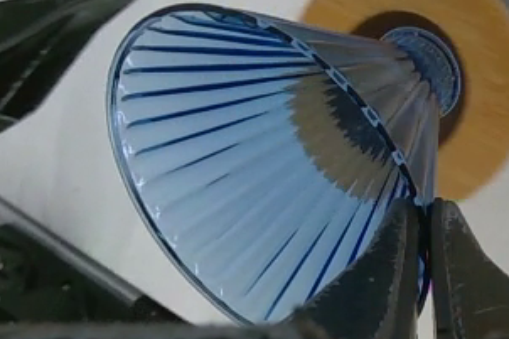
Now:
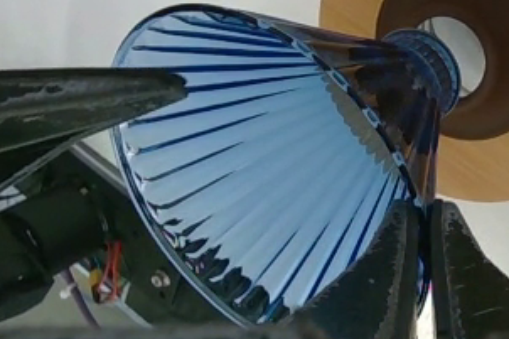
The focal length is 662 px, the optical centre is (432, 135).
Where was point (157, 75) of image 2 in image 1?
moved
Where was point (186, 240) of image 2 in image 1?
moved
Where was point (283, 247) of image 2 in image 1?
moved
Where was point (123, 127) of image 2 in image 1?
moved
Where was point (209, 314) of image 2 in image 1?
out of view
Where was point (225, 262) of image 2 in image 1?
moved
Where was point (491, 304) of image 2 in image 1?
on the gripper
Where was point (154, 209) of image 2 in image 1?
moved
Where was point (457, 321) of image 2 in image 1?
on the gripper
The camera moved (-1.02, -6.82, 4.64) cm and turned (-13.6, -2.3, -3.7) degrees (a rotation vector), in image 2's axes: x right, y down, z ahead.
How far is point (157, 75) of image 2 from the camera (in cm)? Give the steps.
Match in image 1: it moved, so can't triangulate
Depth by eye ≈ 16.3 cm
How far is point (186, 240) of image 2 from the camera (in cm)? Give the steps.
Match in image 1: it moved, so can't triangulate
Depth by eye ≈ 18.8 cm
